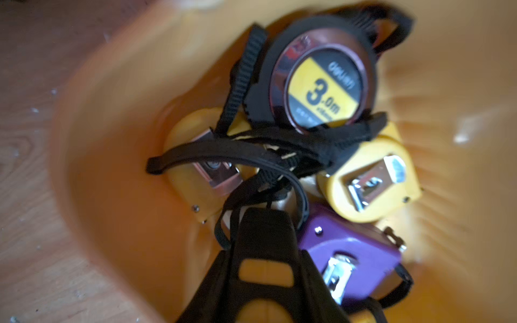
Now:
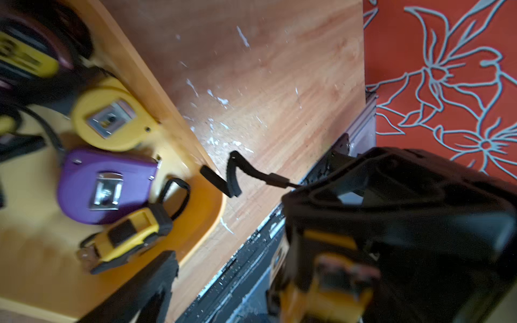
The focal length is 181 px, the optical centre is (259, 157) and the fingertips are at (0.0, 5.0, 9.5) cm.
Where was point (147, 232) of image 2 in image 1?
out of view
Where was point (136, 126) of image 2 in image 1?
[396, 193]
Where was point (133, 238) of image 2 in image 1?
out of view
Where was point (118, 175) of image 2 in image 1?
[353, 260]
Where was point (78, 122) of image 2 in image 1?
[336, 179]
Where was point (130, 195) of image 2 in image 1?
[354, 287]
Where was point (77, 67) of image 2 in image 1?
[364, 113]
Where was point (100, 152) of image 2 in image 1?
[342, 222]
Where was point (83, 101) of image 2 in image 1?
[356, 154]
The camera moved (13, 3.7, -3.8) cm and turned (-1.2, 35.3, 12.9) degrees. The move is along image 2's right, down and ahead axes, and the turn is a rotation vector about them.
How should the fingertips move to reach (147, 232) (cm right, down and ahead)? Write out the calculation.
Match in image 1: out of view, so can't triangulate
Estimated depth ≈ 18.0 cm
Right of the camera ≈ -11.1 cm
Down from the camera ≈ 7.0 cm
From the fingertips = (right, down, depth) − fingertips = (-11.1, 7.0, 18.0) − (0.0, 5.0, 9.5) = (-11.1, 2.0, 8.5) cm
Between the fingers? no
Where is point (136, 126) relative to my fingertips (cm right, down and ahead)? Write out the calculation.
Match in image 1: (396, 193)
Lens distortion: small
Corrected for the turn = (396, 193) rotated by (1.2, -35.3, -12.9) degrees = (268, 168)
Disparity in x = 268 − 136 = 132 px
Pixels from centre = 268 − 259 = 9 px
Depth = (focal length × move right − pixels from centre × move ahead) ÷ disparity = (181 × 13 − 9 × (-3.8)) ÷ 132 = (2353 − (-34.2)) ÷ 132 = 2387.2 ÷ 132 = 18.1 cm
Right of the camera ≈ -12.4 cm
Down from the camera ≈ -2.9 cm
From the fingertips = (right, down, depth) − fingertips = (-12.4, -2.9, 18.1) − (0.0, 5.0, 9.5) = (-12.4, -7.9, 8.6) cm
Between the fingers? no
